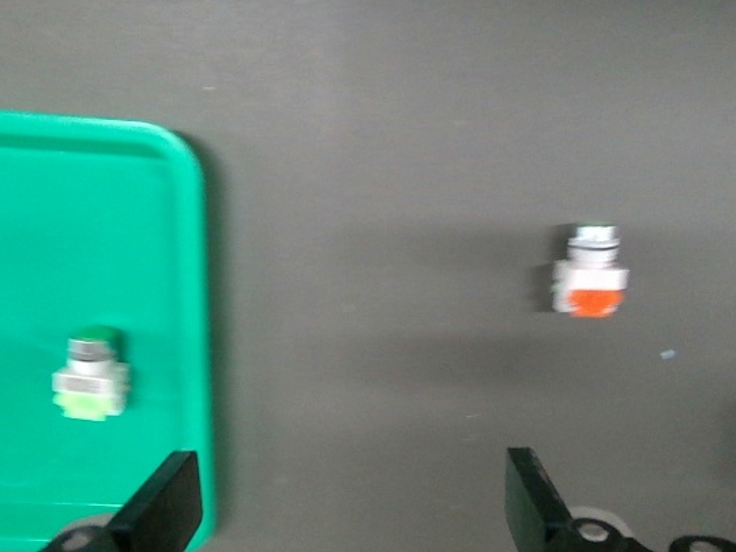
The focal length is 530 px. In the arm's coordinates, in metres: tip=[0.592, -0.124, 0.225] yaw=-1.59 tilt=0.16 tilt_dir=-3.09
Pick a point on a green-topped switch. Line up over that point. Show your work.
Green-topped switch: pixel (90, 379)
Where the gripper would land: (370, 293)
Gap right in the picture ≈ -0.198 m
Gap up in the picture ≈ -0.051 m
Picture right, in the arm's axes = (cos(yaw), sin(yaw)) = (cos(-1.59), sin(-1.59)) = (-0.019, -1.000)
Picture up, in the arm's axes = (-sin(yaw), cos(yaw)) = (1.000, -0.019)
Move = gap right × picture right + gap up × picture up = -0.198 × (-0.019, -1.000) + (-0.051) × (1.000, -0.019) = (-0.047, 0.199) m
Goal = tip + move = (0.592, -0.124) + (-0.047, 0.199) = (0.545, 0.075) m
Distance to move = √((-0.047)² + 0.199²) = 0.204 m
Already lined up (within 0.02 m)? 0.204 ≥ 0.02, so no
